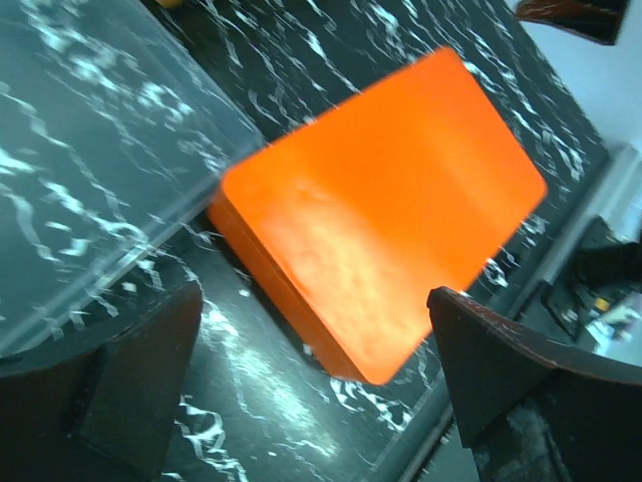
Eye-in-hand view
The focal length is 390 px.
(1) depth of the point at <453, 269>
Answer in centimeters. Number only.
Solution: 35.0
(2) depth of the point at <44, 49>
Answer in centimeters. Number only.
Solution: 31.6
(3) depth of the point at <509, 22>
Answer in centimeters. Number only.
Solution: 61.4
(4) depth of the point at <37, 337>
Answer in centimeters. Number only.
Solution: 27.0
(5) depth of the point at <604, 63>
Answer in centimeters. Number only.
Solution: 62.7
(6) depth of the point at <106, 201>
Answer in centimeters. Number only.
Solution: 30.9
